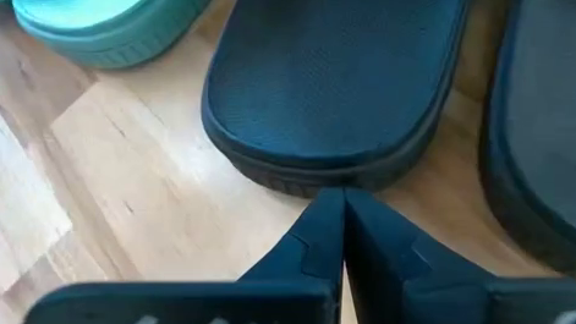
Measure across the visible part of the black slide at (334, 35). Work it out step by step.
Actual size ≈ 7.7 cm
Endpoints: (233, 8), (454, 68)
Size in pixels = √((454 − 233)² + (68 − 8)²) = 229 px
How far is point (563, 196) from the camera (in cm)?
9.2
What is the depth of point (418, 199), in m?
0.13
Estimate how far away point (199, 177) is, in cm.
14.9
